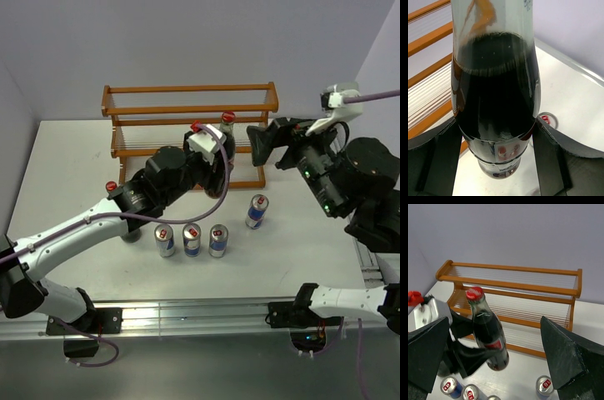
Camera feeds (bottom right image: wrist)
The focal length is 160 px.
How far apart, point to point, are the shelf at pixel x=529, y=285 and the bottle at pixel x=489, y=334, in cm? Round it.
25 centimetres

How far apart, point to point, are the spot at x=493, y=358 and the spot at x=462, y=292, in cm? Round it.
45 centimetres

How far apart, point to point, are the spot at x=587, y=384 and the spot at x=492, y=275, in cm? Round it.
54 centimetres

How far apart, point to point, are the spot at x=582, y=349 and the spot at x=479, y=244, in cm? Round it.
75 centimetres

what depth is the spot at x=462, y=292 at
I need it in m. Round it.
0.74 metres

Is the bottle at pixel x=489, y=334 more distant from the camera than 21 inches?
no

